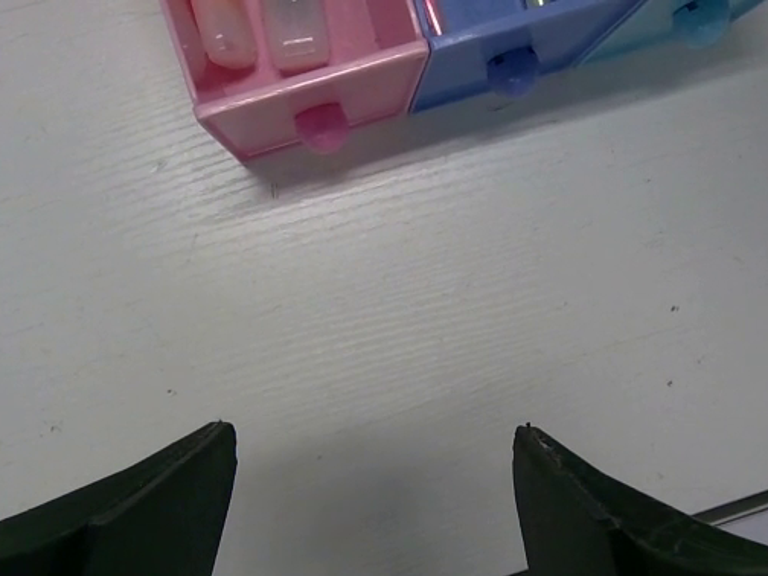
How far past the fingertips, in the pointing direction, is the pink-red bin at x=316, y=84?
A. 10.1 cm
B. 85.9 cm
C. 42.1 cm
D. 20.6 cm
A
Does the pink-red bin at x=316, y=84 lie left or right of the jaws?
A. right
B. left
B
